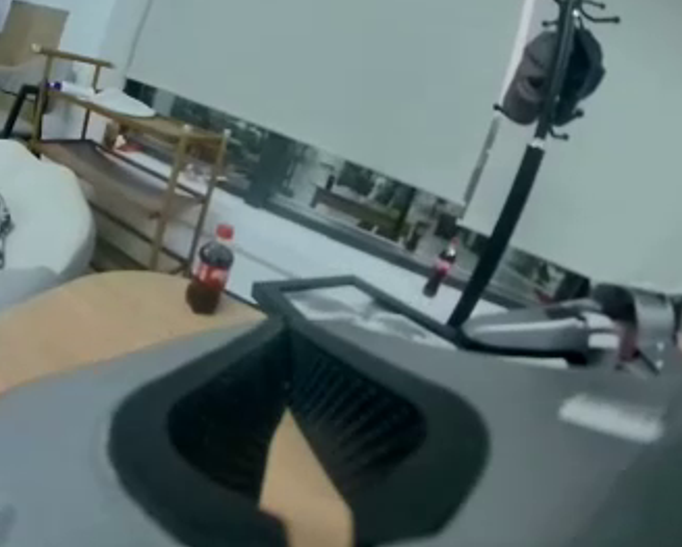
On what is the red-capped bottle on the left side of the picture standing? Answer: The bottle is standing on a light wooden table.
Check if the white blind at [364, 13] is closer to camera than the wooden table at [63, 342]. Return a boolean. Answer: false
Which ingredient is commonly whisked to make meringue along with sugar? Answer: Egg whites
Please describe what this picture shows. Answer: The picture shows a tilted view of a bright room with a dark gripper in the foreground, a wooden table, two cola bottles, a wooden shelf, a black coat stand and pale window blinds.
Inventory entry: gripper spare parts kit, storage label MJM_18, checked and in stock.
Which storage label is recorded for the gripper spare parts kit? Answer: MJM_18
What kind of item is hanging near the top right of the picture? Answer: A dark cap
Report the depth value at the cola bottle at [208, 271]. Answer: about 48.3 centimeters
